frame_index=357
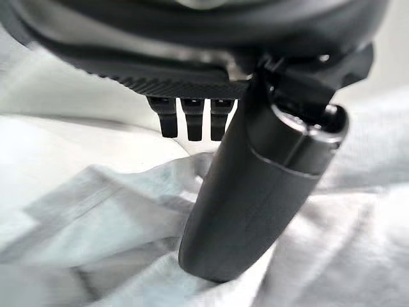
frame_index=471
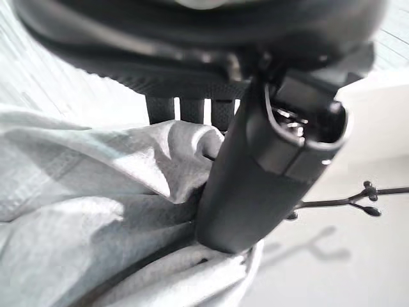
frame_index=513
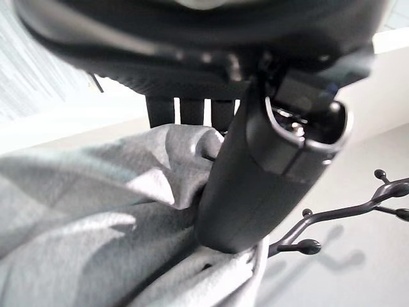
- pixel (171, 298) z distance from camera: 0.07 m
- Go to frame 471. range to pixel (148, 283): 0.08 m
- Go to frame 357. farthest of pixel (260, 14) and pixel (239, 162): Pixel (239, 162)
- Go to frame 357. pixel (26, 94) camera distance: 0.27 m
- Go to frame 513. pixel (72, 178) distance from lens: 0.10 m
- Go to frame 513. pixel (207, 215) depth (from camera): 0.08 m
